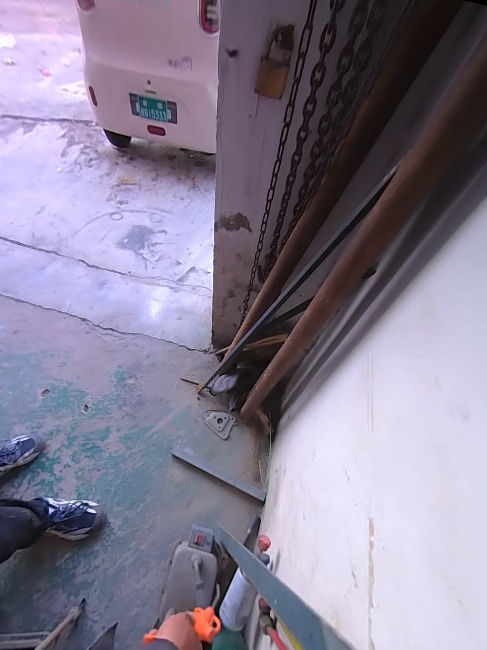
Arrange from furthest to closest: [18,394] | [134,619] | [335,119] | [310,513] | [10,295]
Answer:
[10,295] > [18,394] > [134,619] > [310,513] > [335,119]

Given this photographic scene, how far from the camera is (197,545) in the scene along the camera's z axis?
703 mm

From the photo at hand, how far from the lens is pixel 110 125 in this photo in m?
2.118

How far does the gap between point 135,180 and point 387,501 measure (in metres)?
2.446

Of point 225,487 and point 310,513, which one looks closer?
point 310,513

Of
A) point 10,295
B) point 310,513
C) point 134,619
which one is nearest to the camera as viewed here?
point 310,513

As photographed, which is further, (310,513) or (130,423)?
(130,423)

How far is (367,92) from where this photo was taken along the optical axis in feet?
1.323

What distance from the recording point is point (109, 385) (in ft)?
3.598

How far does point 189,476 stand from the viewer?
91.3 centimetres

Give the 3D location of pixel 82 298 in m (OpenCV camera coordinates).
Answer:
(-0.835, -0.126, 1.318)

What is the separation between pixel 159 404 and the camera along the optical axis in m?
1.073

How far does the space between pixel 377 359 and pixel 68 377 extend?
1193 mm

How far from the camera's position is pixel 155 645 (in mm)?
328

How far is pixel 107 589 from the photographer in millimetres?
731

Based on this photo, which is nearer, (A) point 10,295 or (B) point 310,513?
(B) point 310,513

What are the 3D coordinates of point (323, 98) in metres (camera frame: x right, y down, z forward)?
(0.118, -0.339, 0.444)

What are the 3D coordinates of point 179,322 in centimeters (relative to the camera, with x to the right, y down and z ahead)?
(-32.5, -0.4, 131.0)

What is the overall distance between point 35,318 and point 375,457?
58.65 inches

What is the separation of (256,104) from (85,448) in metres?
1.160

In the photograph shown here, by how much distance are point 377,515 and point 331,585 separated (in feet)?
0.525

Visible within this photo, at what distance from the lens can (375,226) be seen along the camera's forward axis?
1.324 feet

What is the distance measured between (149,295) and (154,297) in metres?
0.039
